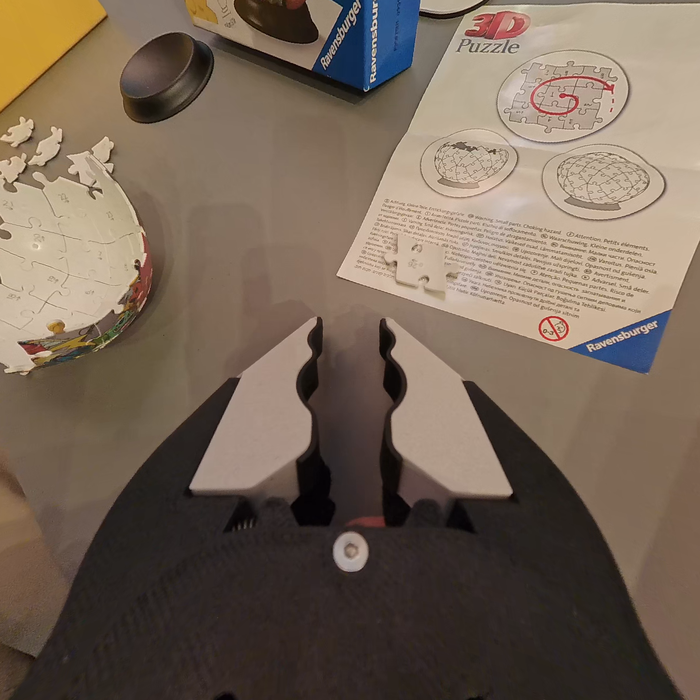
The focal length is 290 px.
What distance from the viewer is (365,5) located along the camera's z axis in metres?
0.15

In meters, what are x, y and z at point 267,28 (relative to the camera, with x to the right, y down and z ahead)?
(-0.056, -0.218, 0.199)

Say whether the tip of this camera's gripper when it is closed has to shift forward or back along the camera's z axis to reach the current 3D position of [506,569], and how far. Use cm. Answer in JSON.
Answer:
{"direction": "back", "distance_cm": 10.5}

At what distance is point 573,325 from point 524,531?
4.45 inches

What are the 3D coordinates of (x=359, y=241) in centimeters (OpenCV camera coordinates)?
(0.6, -6.4, 17.2)

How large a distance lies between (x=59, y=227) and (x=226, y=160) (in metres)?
0.12

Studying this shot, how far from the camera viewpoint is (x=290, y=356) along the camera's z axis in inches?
4.12

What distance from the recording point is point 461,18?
19.7 cm

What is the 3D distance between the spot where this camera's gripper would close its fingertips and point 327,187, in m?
0.10

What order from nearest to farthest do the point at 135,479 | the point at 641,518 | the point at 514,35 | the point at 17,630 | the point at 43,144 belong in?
the point at 135,479, the point at 641,518, the point at 17,630, the point at 514,35, the point at 43,144

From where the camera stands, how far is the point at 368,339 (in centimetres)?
15.6

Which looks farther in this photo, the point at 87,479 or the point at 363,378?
the point at 87,479

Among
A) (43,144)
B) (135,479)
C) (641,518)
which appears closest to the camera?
(135,479)

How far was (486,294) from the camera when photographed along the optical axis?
0.15m

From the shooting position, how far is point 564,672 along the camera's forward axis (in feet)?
0.12

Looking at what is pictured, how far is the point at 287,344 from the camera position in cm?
11.1

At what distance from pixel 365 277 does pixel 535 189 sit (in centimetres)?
9.9

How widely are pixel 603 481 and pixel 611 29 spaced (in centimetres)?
24.5

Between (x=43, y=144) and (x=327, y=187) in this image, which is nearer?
(x=327, y=187)

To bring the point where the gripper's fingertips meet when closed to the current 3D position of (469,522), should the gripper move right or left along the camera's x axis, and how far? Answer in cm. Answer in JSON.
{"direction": "right", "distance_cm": 2.3}

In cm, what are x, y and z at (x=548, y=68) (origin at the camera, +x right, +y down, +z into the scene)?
(11.6, -16.4, 17.1)

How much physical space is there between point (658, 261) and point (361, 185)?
6.06 inches

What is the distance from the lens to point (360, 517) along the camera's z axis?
0.13 meters

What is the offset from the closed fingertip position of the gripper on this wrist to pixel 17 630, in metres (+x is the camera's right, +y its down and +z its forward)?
(-0.181, 0.166, 0.006)

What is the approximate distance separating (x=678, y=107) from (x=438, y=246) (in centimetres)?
13.4

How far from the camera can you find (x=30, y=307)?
189 mm
